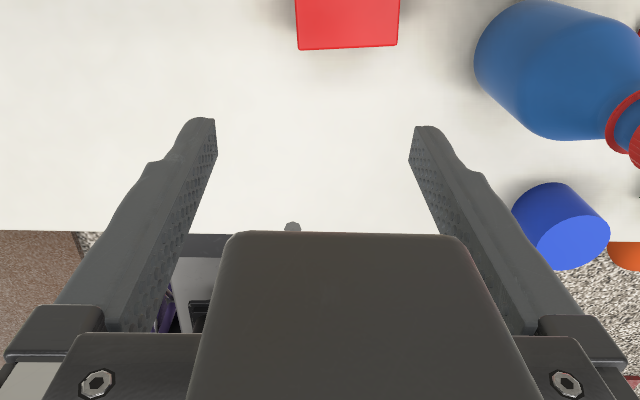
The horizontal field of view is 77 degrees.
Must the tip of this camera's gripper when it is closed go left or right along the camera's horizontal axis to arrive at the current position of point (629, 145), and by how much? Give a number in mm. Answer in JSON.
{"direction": "right", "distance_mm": 136}

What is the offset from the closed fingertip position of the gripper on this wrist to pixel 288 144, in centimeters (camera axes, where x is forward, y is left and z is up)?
(16.1, 2.4, 2.1)

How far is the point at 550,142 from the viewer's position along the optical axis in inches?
13.19

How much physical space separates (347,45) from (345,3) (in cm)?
2.3

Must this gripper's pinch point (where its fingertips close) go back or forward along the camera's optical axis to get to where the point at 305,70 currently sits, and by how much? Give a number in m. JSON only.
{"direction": "forward", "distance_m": 0.128}

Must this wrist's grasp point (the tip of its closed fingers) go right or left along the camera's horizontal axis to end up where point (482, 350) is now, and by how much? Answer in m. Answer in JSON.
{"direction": "right", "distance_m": 0.017}

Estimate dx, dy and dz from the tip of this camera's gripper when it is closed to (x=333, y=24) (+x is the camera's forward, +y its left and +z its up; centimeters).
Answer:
(6.4, -1.0, 7.6)

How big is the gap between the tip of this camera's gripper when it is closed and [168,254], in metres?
0.08

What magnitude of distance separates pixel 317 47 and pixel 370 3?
3.8 centimetres

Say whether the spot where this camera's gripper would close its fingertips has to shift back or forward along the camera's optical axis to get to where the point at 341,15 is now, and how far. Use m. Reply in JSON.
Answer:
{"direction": "forward", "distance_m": 0.062}

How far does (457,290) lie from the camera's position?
0.144 feet

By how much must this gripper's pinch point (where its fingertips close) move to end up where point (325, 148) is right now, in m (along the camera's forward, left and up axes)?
(0.164, -0.007, 0.018)

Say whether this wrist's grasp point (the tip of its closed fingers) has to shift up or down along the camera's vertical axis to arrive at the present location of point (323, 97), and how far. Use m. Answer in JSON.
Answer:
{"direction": "up", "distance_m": 0.054}

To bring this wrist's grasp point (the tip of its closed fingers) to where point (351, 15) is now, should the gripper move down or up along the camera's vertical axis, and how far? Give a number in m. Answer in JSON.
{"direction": "up", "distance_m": 0.081}

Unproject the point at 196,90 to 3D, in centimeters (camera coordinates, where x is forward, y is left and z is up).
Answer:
(30.1, 9.3, 8.2)

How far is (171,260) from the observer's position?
10.7cm

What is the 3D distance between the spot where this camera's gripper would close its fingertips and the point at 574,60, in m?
0.14

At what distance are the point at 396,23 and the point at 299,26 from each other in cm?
5.6

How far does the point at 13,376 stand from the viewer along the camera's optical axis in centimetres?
6.4

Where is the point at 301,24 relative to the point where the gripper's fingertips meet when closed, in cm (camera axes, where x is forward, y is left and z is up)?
(6.4, 0.9, 7.6)
